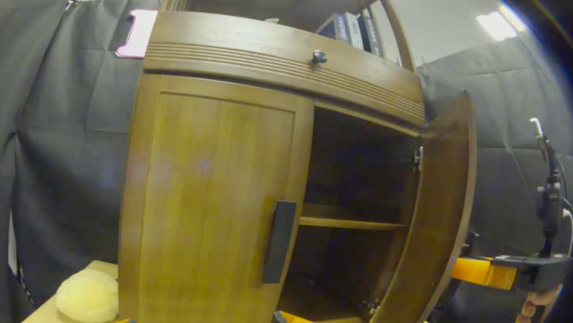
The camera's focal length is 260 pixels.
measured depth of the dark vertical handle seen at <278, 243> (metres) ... 0.280
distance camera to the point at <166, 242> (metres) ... 0.243
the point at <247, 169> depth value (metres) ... 0.279
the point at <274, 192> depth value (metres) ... 0.290
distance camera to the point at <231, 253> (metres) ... 0.270
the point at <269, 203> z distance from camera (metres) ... 0.287
